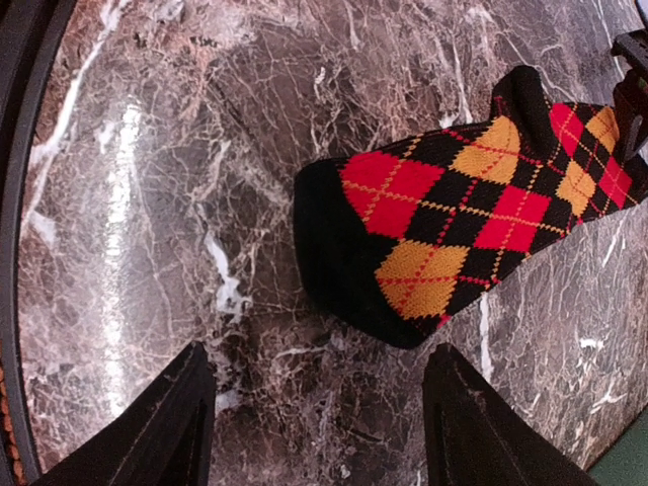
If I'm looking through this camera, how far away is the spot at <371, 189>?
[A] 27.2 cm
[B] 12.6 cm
B
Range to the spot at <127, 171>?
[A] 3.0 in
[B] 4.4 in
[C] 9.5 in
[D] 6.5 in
B
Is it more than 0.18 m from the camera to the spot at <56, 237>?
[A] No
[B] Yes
A
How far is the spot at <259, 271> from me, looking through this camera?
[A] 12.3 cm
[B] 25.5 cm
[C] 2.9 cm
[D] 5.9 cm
A
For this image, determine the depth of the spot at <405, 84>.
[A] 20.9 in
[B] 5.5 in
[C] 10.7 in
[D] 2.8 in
B
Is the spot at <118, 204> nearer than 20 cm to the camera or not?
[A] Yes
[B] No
A
